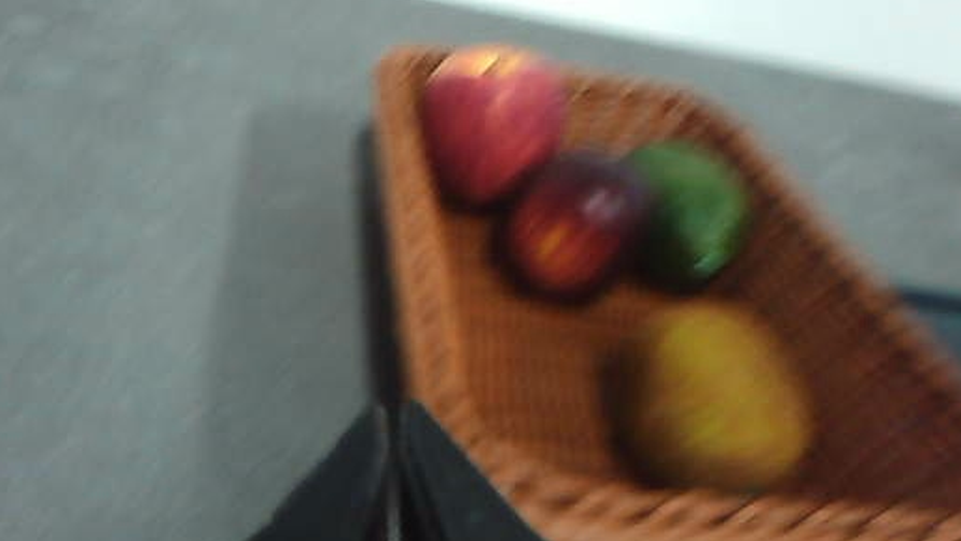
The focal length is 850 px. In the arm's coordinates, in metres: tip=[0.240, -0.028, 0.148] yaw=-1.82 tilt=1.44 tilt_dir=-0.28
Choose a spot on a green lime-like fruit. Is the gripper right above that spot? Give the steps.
Green lime-like fruit: pixel (698, 224)
Where the gripper would land: below the picture
Offset right in the picture ≈ 0.144 m
Offset up in the picture ≈ 0.229 m
Picture right, in the arm's axes = (cos(yaw), sin(yaw)) = (cos(-1.82), sin(-1.82)) = (-0.247, -0.969)
Picture up, in the arm's axes = (-sin(yaw), cos(yaw)) = (0.969, -0.247)
Move = offset right · picture right + offset up · picture up = 0.144 · (-0.247, -0.969) + 0.229 · (0.969, -0.247) = (0.186, -0.196) m
Goal = tip + move = (0.240, -0.028) + (0.186, -0.196) = (0.426, -0.224) m
Length of the move = √(0.186² + (-0.196)²) = 0.270 m
Lined up (within 0.02 m)? 0.270 ≥ 0.02, so no
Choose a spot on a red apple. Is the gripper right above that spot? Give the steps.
Red apple: pixel (495, 101)
Where the gripper would land: below the picture
Offset right in the picture ≈ 0.052 m
Offset up in the picture ≈ 0.266 m
Picture right, in the arm's axes = (cos(yaw), sin(yaw)) = (cos(-1.82), sin(-1.82)) = (-0.247, -0.969)
Picture up, in the arm's axes = (-sin(yaw), cos(yaw)) = (0.969, -0.247)
Move = offset right · picture right + offset up · picture up = 0.052 · (-0.247, -0.969) + 0.266 · (0.969, -0.247) = (0.245, -0.116) m
Goal = tip + move = (0.240, -0.028) + (0.245, -0.116) = (0.485, -0.144) m
Length of the move = √(0.245² + (-0.116)²) = 0.271 m
Lined up (within 0.02 m)? 0.271 ≥ 0.02, so no
